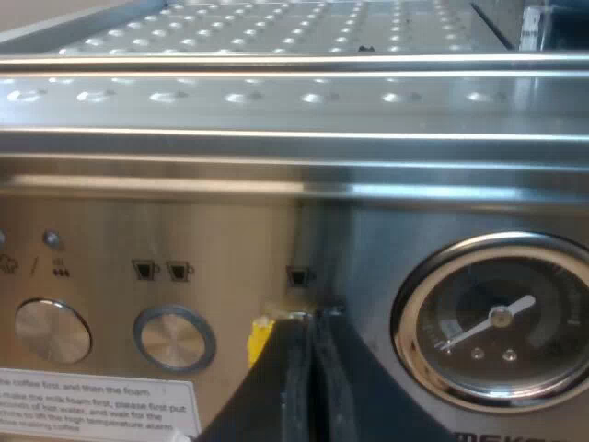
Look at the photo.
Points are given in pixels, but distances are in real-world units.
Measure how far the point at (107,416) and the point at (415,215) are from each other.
Approx. 4.1in.
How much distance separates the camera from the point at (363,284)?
Approx. 4.8in.
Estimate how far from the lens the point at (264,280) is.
Approx. 4.9in.
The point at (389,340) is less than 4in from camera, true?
No.
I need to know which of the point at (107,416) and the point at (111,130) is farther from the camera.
The point at (107,416).
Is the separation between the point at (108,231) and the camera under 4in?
No.
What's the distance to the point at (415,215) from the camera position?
Approx. 4.4in.
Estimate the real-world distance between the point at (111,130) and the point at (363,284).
Approx. 2.4in.
